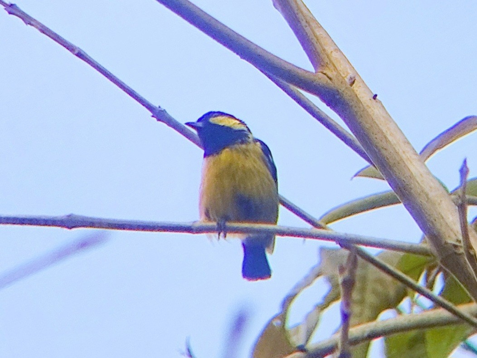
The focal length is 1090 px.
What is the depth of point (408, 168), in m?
0.368
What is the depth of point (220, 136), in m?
0.633
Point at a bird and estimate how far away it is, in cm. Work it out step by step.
Position in the image: (238, 185)
Opposite edges: (216, 111), (265, 278)
Apparent span = sqrt((265 - 216)**2 + (278 - 111)**2) = 174 px
Actual span ~ 9.7 cm
Distance = focal length * actual span / apparent span = 1090 * 9.7 / 174 = 60.8 cm
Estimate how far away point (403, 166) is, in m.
0.368
